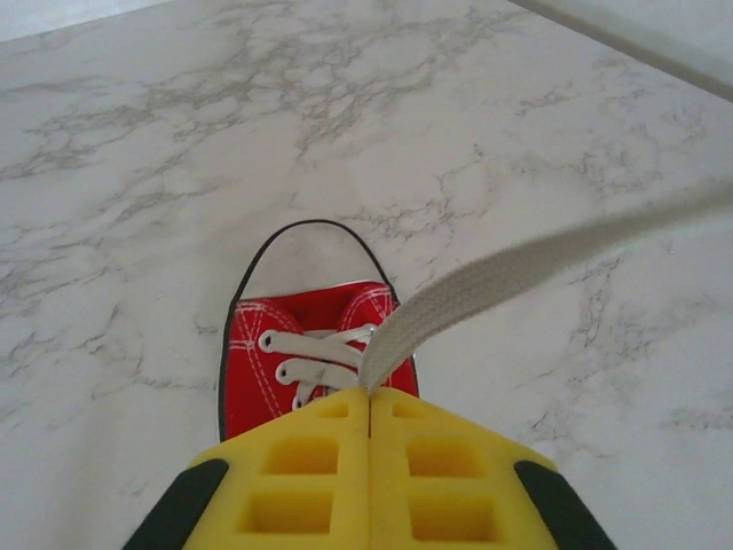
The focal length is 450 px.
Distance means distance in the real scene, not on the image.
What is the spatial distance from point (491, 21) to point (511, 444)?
54.0 cm

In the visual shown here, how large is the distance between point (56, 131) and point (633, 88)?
50.3 cm

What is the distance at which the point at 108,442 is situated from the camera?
19.5cm

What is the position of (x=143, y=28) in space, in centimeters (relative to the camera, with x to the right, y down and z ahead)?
(-20.7, -22.9, 41.4)

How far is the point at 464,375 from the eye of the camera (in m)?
0.231

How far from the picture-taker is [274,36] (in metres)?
0.428

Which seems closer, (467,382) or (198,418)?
(198,418)

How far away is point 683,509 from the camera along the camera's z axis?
200 mm

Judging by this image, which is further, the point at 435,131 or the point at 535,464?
the point at 435,131

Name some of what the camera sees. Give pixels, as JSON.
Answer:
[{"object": "white lace", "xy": [515, 269]}]

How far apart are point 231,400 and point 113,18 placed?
0.418m

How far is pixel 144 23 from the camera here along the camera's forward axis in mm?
419

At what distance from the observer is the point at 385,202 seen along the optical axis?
30.3 cm

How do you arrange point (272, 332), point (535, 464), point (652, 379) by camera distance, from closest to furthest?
1. point (535, 464)
2. point (272, 332)
3. point (652, 379)

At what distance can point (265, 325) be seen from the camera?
195 millimetres

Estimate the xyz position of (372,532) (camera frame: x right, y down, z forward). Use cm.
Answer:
(0.1, 3.0, 5.2)

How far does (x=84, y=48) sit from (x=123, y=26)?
0.049m

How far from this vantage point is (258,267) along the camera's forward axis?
21.2 centimetres
